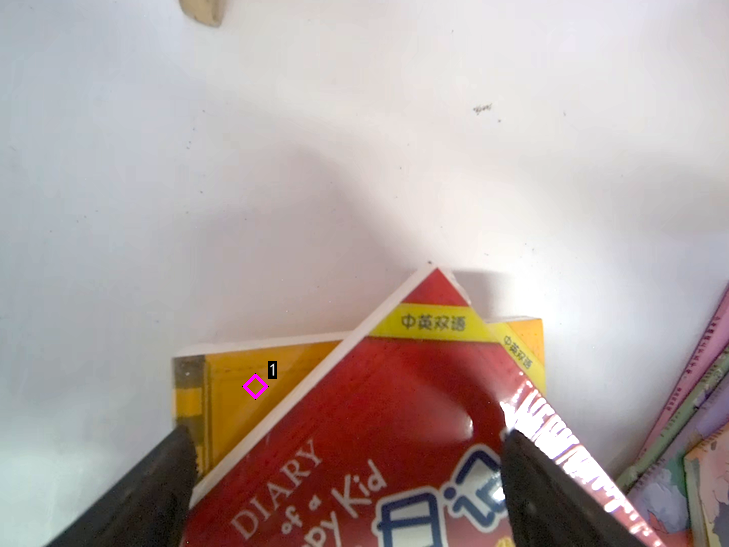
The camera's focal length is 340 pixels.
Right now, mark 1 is 0.035 meters from the gripper tips.
